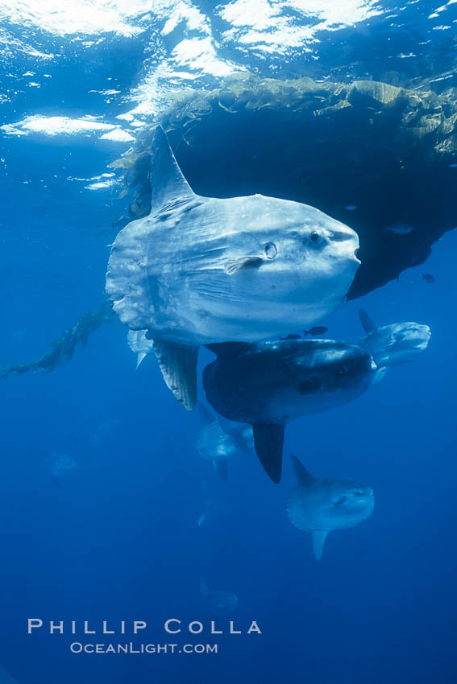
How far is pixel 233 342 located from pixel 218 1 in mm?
7525

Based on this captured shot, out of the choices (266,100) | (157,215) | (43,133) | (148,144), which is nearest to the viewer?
(157,215)

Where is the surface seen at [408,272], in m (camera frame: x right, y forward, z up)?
(12.76, 28.53, 4.95)

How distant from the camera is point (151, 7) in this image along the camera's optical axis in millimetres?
7621

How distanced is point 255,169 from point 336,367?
4.40 meters

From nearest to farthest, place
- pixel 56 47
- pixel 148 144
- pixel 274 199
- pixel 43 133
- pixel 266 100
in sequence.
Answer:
pixel 274 199 < pixel 266 100 < pixel 148 144 < pixel 56 47 < pixel 43 133

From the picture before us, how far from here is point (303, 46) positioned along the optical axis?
26.4 feet

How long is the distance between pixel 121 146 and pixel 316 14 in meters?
7.83

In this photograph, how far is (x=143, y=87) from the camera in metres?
10.1

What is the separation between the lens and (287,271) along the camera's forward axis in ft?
5.35

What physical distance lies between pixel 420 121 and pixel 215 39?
16.4ft

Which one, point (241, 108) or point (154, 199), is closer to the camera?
point (154, 199)

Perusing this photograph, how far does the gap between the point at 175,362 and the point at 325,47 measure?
27.8 ft

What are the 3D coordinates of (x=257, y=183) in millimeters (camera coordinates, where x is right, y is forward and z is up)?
(457, 6336, 2509)

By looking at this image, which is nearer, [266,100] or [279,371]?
[279,371]

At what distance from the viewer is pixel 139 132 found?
39.9 feet

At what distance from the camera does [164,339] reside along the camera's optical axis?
2523 mm

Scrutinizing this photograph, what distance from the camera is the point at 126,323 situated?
99.2 inches

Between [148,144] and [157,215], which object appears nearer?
[157,215]

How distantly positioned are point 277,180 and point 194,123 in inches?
59.6

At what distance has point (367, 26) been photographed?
7.45 meters

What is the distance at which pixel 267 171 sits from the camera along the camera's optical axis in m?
6.11

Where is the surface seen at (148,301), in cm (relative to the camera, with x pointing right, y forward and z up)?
(-48, 242, 24)
